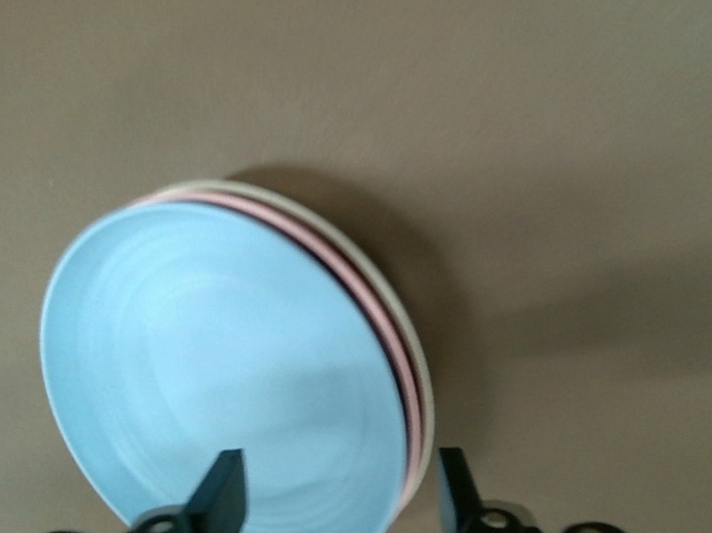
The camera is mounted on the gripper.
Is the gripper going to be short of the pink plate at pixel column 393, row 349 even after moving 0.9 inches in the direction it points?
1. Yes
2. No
1
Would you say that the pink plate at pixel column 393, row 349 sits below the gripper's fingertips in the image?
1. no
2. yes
1
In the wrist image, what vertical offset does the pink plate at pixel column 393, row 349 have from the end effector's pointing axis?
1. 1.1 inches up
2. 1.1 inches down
1
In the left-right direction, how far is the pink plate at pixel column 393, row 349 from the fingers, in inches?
0.7 inches right
